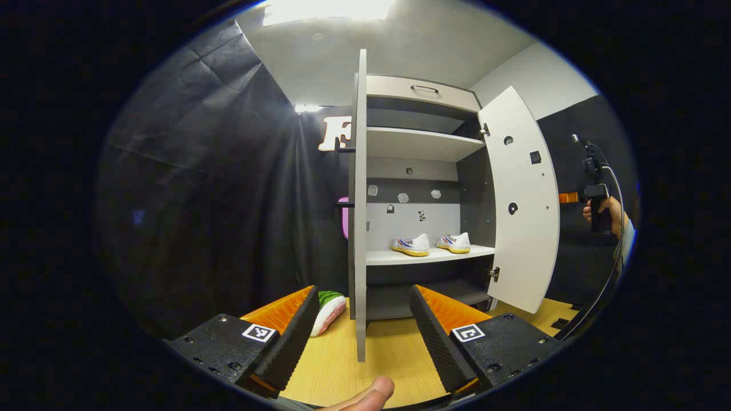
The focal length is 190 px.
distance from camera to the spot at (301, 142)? Its depth is about 1071mm.
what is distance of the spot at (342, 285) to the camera It's about 1028mm away.
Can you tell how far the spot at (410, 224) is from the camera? 823mm, roughly.
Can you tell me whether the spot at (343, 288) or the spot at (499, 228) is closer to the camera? That would be the spot at (499, 228).
